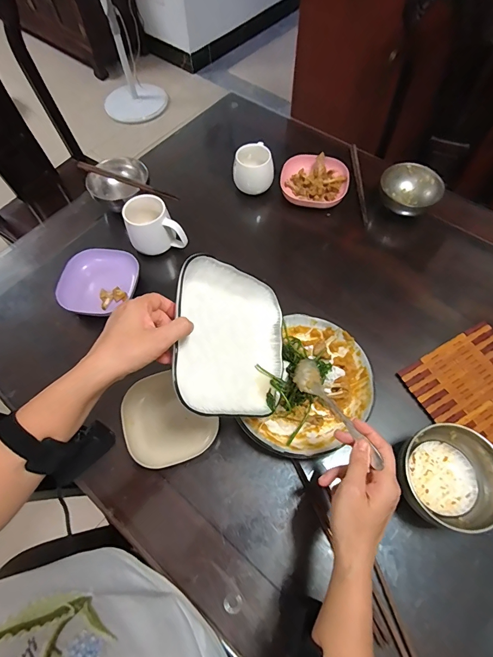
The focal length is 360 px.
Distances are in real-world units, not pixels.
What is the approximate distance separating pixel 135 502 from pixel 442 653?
0.53 meters

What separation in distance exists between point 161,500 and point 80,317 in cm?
45.0

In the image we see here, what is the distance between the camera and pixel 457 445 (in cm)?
51.0

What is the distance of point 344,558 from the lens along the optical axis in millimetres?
344

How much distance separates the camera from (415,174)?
77.5 cm

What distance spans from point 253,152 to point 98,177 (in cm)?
33.8

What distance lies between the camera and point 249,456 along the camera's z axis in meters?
0.56

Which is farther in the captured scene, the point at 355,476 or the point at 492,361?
the point at 492,361

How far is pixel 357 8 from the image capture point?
1259 millimetres

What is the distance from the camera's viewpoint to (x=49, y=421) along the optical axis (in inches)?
13.37

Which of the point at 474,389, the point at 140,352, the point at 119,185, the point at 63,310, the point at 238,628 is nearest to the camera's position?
the point at 140,352

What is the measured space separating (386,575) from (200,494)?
0.28 meters

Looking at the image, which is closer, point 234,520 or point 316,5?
point 234,520

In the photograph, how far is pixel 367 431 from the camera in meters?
0.41

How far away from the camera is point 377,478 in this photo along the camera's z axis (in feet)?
1.23

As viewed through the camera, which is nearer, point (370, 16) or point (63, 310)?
point (63, 310)

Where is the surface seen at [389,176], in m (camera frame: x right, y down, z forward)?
(0.311, -0.330, 0.779)

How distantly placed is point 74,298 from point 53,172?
1.08 metres

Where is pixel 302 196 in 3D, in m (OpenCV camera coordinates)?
(0.125, -0.293, 0.797)

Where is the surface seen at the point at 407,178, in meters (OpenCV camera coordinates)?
(0.349, -0.326, 0.777)

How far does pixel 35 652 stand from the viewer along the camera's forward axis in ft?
0.73

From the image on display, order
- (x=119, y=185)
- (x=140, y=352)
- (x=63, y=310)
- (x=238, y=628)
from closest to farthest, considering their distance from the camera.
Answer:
(x=140, y=352), (x=238, y=628), (x=63, y=310), (x=119, y=185)

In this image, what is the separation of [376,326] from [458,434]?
229 mm
